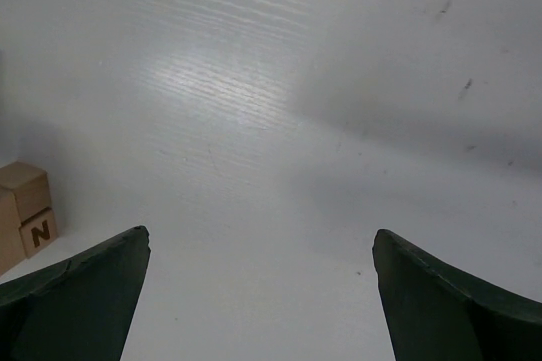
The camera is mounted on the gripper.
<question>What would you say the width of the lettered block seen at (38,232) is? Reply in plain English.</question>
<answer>28 millimeters, roughly.</answer>
